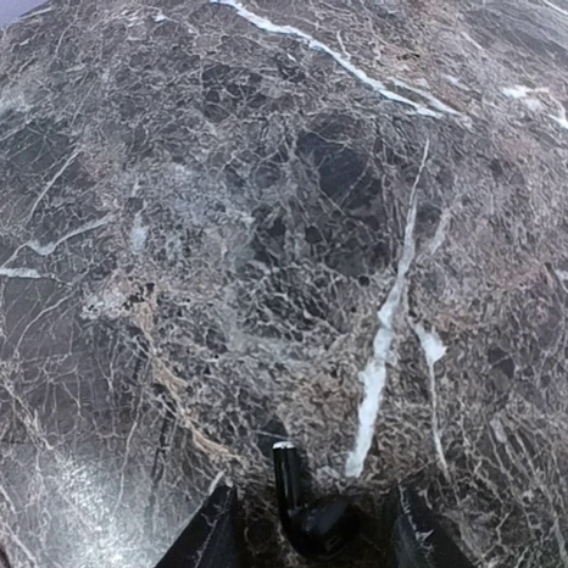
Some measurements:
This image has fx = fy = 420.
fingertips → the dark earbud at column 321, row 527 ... 6 millimeters.
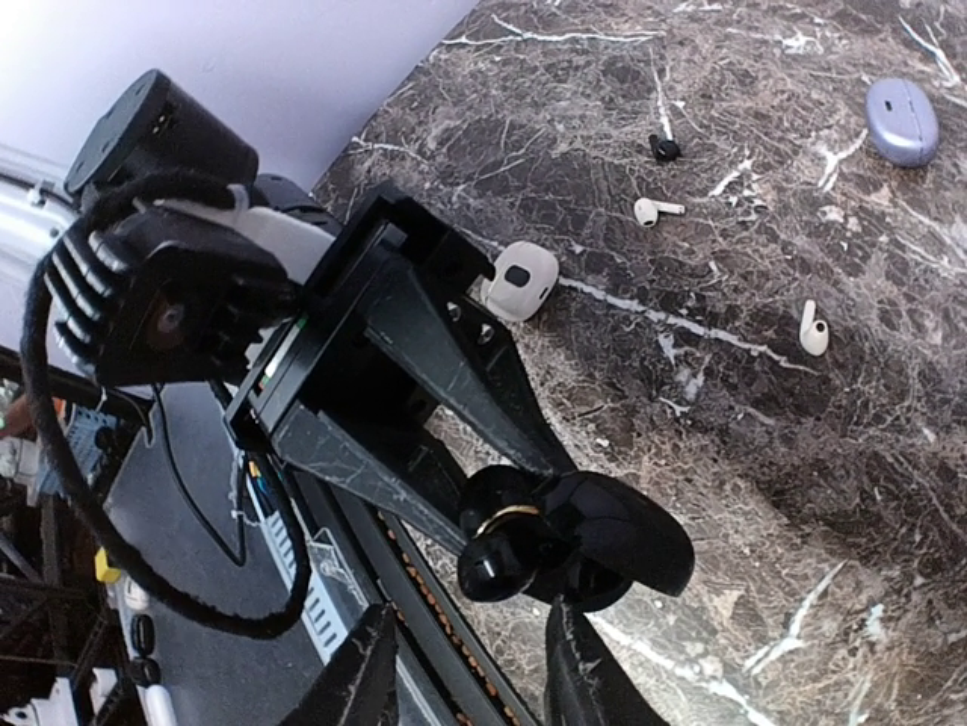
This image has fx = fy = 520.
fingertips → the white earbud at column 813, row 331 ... 227 millimeters.
